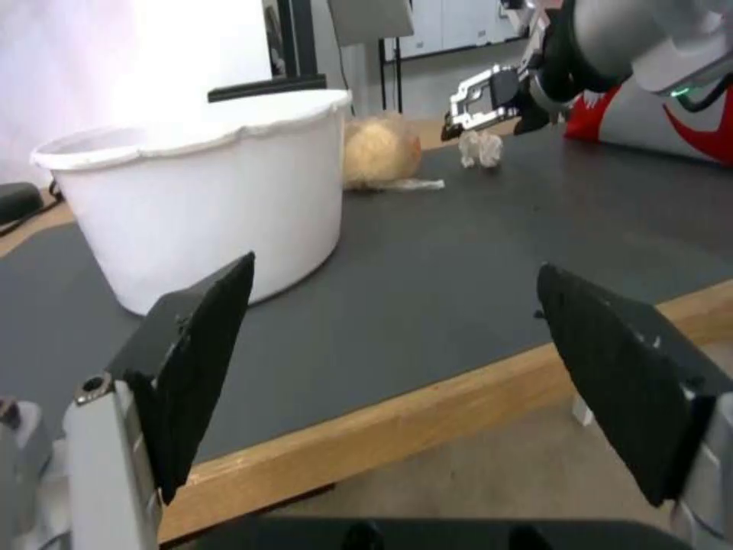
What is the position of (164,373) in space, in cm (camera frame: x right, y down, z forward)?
(-4.3, 1.5, 7.9)

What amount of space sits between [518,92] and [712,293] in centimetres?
22.0

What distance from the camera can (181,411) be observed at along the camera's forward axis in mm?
85

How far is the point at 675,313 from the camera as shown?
19.5 centimetres

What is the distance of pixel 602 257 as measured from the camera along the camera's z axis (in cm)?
24.5

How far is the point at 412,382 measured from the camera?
0.550 feet

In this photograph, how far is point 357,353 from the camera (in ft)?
0.613

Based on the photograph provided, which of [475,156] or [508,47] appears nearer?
[475,156]

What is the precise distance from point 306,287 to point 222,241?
5.9 cm

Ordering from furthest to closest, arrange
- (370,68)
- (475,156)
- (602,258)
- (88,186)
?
1. (370,68)
2. (475,156)
3. (602,258)
4. (88,186)

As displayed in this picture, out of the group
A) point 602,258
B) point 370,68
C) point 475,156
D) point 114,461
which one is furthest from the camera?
point 370,68

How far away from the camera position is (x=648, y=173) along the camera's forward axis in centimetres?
38.4

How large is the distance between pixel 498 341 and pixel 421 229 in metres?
0.132

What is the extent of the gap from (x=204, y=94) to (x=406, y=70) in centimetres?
238.8

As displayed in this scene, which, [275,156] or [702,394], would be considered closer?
[702,394]

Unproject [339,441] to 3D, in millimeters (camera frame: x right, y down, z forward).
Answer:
(-11, 50, 150)

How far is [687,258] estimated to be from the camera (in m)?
0.238

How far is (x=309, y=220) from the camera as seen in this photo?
24.0 cm

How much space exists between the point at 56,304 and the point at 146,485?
10.27 inches

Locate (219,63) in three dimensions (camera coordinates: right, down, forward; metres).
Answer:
(-0.289, -0.316, 0.728)

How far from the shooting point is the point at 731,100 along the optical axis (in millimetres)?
335

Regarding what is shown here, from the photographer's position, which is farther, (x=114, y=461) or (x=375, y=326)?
(x=375, y=326)

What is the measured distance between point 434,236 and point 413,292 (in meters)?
0.073
